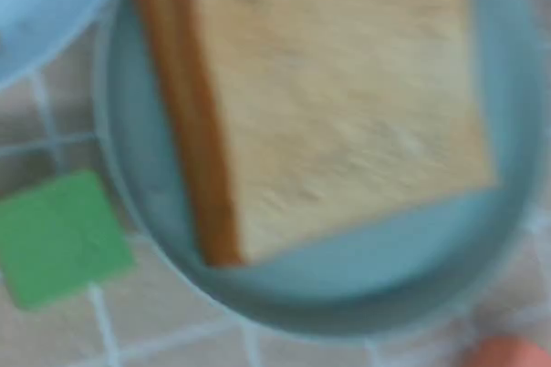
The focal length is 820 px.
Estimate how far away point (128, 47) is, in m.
0.272
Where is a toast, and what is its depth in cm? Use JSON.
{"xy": [306, 5], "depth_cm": 25.8}
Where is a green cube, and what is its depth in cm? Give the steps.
Position in the image: (54, 233)
Edges: (34, 187), (76, 290)
Size in pixels = √((76 − 34)² + (290 − 187)²) = 111 px
True size ≈ 3.3 cm
Depth = focal length × true size / size in pixels = 820 × 3.3 / 111 = 24.4 cm
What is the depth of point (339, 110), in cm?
27.1
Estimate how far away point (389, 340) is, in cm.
33.6
